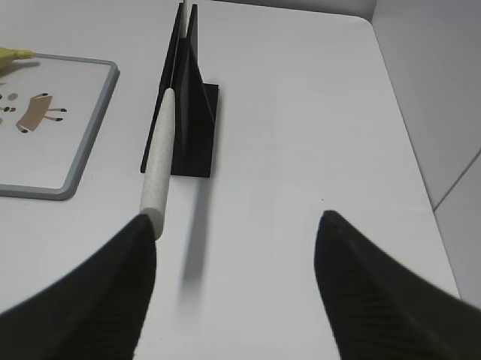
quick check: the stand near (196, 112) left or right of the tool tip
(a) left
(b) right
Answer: a
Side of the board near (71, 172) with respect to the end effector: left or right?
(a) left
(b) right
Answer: a
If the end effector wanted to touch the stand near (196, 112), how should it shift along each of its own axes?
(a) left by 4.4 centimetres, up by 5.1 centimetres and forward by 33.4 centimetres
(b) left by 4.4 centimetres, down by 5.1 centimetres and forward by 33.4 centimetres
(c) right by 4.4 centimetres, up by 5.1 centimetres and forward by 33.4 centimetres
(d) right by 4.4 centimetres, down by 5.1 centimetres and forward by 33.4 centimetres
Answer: b
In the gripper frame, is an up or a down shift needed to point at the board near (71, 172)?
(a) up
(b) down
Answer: b
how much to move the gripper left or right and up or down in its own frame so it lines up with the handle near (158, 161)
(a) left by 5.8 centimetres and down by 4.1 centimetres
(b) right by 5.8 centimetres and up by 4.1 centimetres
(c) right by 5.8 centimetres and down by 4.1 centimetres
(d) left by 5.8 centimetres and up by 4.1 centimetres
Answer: a
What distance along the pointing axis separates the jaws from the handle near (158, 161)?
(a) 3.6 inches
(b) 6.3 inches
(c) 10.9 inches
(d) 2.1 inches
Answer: b
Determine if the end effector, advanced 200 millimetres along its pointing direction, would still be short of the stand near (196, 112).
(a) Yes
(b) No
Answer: a
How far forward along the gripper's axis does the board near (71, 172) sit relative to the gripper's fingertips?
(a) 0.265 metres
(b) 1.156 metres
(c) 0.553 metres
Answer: a
